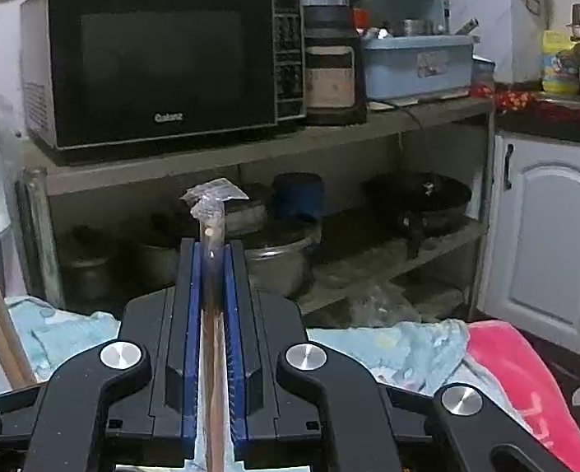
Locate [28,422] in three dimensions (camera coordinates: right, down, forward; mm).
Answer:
(-40, 32, 70)

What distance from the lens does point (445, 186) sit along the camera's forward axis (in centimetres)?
143.1

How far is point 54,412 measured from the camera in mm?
66

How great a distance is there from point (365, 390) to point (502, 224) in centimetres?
146.0

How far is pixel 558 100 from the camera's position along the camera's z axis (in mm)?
1309

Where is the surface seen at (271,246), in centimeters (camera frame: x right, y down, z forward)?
(-3.6, 2.1, 98.1)

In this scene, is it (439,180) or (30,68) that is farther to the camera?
(439,180)

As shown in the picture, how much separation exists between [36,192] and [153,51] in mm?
282

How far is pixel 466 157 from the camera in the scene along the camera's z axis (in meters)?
1.43

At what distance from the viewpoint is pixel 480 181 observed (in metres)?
1.41

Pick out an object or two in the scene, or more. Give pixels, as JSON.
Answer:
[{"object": "plastic-wrapped utensil", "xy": [212, 315]}]

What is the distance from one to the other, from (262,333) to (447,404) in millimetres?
36

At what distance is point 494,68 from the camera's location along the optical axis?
54.21 inches

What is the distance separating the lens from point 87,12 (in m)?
0.64

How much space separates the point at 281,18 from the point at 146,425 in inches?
34.19

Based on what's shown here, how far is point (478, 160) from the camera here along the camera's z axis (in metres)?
1.39

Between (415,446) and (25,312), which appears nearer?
(415,446)
